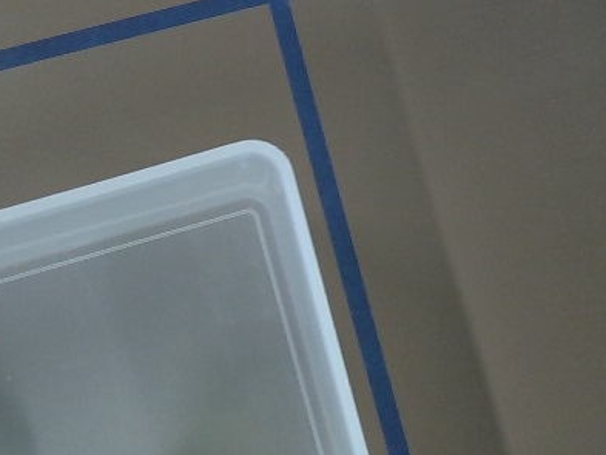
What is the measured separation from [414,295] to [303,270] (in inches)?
4.31

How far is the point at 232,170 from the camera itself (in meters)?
0.273

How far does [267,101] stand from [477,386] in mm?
170

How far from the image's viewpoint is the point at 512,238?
0.350 meters

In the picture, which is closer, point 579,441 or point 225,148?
point 225,148

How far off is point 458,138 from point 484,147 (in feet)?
0.045

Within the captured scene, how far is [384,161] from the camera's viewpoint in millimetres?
349

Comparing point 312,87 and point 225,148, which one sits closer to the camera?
point 225,148

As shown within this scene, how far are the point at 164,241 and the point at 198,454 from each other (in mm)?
100

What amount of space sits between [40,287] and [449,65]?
0.734ft

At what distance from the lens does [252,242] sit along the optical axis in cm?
34.3

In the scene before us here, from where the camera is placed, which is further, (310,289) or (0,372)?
(0,372)

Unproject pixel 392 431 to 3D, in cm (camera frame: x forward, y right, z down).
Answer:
(34.2, 4.2, 9.6)

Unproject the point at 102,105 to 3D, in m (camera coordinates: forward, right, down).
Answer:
(0.343, -0.097, -0.059)

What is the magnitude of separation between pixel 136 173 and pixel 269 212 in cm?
10.6

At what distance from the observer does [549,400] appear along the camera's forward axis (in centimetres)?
34.7

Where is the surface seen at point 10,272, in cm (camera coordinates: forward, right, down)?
(33.6, -13.7, 2.1)

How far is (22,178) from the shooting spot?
0.340m

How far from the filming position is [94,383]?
0.336 meters

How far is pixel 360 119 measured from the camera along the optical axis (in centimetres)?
34.9

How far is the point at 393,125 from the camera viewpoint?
13.77 inches
